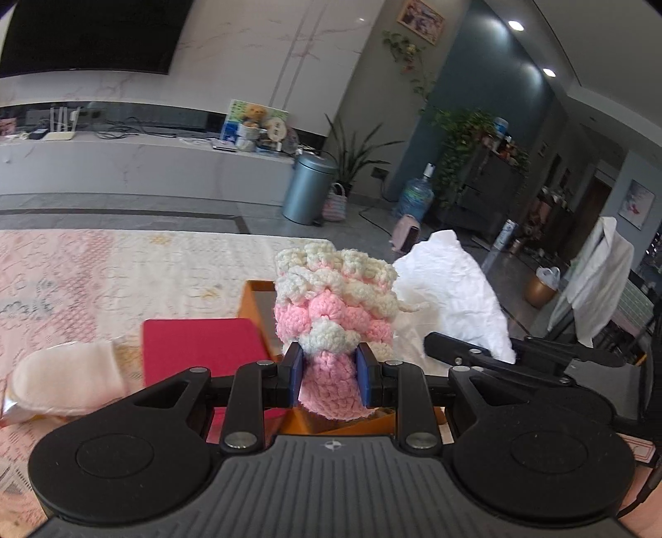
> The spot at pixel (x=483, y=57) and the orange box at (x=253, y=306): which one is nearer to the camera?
The orange box at (x=253, y=306)
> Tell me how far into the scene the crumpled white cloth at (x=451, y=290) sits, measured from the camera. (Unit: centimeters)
19.3 centimeters
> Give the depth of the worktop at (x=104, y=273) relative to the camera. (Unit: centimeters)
40.2 centimeters
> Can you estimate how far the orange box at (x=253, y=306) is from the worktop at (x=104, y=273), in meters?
0.297 meters
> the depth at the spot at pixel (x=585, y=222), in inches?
154.0 inches
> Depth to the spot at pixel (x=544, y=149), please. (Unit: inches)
124.3 inches
